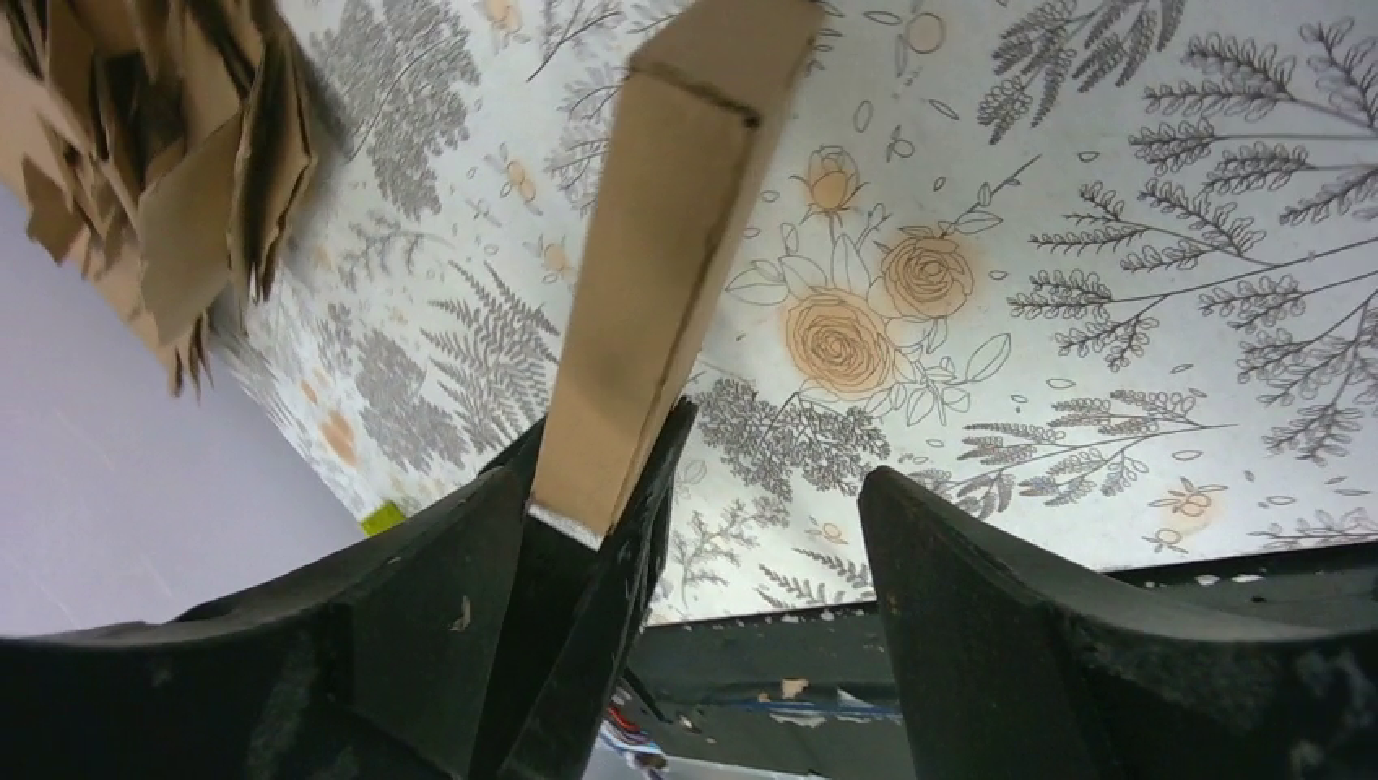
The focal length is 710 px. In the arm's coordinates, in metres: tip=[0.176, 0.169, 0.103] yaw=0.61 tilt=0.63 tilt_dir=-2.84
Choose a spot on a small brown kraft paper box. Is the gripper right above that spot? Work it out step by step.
Small brown kraft paper box: pixel (715, 69)
Spot straight below the gripper: (884, 279)
Gap right in the image ≈ -0.013 m
Gap up in the image ≈ 0.075 m
Image right, in the arm's axes = (cos(yaw), sin(yaw)) = (cos(0.61), sin(0.61)) = (0.820, 0.573)
Image up, in the arm's axes = (-sin(yaw), cos(yaw)) = (-0.573, 0.820)
Move = gap right × image right + gap up × image up = -0.013 × (0.820, 0.573) + 0.075 × (-0.573, 0.820) = (-0.054, 0.054) m
Target = tip + move = (0.176, 0.169) + (-0.054, 0.054) = (0.122, 0.223) m
Distance to move = √((-0.054)² + 0.054²) = 0.076 m
Lined up (within 0.02 m)? 0.076 ≥ 0.02, so no
